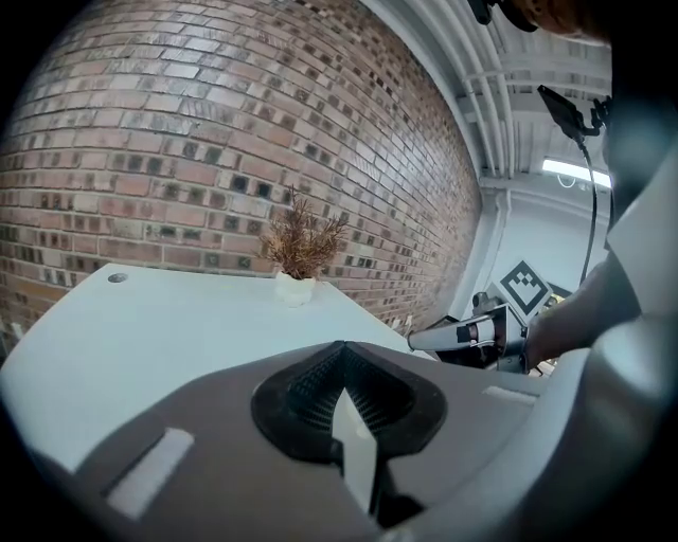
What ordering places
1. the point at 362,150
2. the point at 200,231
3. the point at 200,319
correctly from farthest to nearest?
the point at 362,150, the point at 200,231, the point at 200,319

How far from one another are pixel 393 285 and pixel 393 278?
0.056 metres

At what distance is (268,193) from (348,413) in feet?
1.869

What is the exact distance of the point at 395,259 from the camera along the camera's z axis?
0.980m

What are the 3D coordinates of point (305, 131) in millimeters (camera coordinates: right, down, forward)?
(-119, -463, 438)

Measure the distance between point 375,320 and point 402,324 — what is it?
1090 millimetres

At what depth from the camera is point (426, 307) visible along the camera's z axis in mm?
1686

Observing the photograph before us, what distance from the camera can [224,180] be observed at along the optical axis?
0.362 meters

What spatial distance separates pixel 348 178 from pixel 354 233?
0.782ft

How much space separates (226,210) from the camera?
39.5cm

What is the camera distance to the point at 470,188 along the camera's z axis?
1599 millimetres

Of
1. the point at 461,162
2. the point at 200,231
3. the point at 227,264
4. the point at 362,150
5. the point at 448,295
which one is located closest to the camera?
the point at 200,231

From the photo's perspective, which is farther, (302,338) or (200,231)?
(200,231)

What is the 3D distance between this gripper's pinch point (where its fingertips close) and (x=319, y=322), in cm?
29.6

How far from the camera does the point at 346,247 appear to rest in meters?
0.713

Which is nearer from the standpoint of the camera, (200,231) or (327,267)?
(200,231)

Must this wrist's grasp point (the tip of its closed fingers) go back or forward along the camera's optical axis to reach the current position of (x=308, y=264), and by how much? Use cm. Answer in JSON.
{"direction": "forward", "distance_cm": 28.6}

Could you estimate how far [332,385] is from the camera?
82mm

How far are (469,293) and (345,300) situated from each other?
2985mm

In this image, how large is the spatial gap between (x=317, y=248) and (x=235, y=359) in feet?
0.946

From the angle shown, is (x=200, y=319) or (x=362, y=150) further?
(x=362, y=150)

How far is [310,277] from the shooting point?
42.9cm

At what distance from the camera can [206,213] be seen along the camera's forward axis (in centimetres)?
36.3

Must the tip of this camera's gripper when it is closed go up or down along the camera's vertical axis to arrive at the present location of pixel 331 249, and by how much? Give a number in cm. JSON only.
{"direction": "up", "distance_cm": 10.2}

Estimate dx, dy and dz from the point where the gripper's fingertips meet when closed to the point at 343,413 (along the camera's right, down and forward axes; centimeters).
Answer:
(-0.4, 14.9, 6.7)

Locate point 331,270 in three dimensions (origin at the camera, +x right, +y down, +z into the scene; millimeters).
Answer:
(-43, 10, 703)

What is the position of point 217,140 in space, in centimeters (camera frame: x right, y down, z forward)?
(-34.4, -35.9, 30.7)
